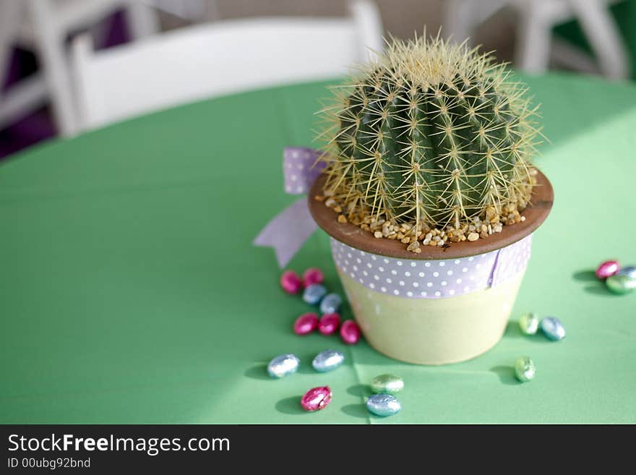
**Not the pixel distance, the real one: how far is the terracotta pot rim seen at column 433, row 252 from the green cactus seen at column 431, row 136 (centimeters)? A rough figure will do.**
9 centimeters

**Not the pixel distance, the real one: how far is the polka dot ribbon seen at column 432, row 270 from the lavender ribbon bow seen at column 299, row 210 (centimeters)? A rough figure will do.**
19 centimeters

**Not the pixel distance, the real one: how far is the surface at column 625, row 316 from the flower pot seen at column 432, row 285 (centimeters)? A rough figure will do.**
20 centimeters

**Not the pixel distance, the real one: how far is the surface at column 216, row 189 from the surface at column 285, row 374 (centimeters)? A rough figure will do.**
34 centimeters

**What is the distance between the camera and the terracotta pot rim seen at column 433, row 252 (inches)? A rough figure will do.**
31 inches

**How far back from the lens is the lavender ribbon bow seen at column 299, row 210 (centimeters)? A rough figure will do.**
96 centimeters

